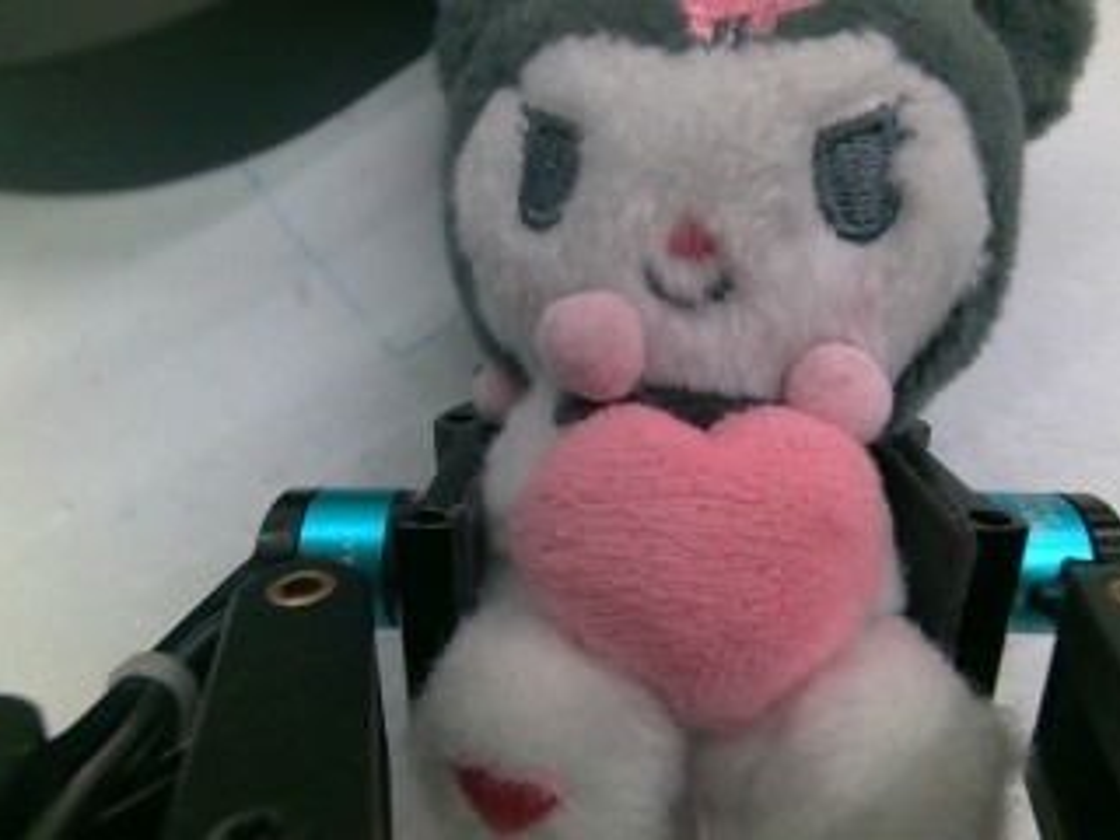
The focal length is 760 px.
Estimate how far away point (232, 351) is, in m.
0.113
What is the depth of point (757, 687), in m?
0.047
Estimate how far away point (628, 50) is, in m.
0.059
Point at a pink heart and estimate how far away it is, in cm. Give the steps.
Pixel: (698, 537)
Edges: (570, 435), (847, 638)
Span in pixels = √((847 − 570)² + (638 − 435)²) = 343 px
Physical span ≈ 2.3 cm
Distance = focal length × physical span / span in pixels = 760 × 2.3 / 343 = 5.1 cm
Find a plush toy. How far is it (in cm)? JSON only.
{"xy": [736, 162], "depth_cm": 5.7}
